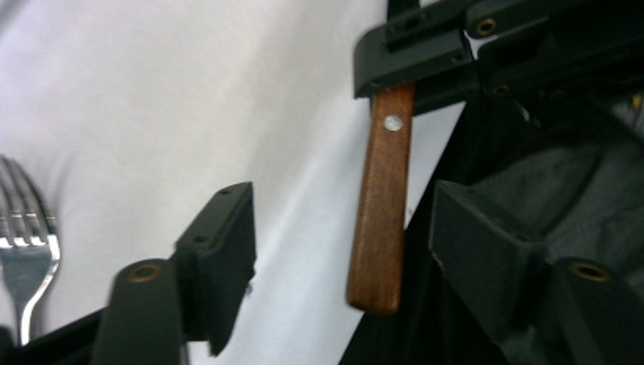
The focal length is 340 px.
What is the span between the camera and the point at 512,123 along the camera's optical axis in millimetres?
269

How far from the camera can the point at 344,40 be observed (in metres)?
0.191

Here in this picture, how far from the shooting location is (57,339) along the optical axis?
0.197 ft

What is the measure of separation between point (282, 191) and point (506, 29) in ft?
0.387

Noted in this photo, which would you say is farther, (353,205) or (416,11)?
(353,205)

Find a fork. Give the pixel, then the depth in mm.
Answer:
(19, 230), 152 mm

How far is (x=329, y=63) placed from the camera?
0.616 ft

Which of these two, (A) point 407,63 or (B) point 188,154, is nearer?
(A) point 407,63

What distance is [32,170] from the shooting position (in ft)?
0.509

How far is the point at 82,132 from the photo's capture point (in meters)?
0.161

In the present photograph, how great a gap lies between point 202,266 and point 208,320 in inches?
0.47

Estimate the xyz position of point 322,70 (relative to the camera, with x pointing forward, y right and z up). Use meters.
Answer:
(0.186, 0.000, 0.062)

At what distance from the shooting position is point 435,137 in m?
0.198

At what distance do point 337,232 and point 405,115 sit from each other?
0.083 meters

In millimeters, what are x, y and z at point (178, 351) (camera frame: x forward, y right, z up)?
(49, -21, -25)

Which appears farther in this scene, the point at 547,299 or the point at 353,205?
the point at 353,205

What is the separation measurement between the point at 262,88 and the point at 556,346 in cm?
16.0

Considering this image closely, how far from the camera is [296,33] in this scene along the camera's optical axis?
0.185 metres
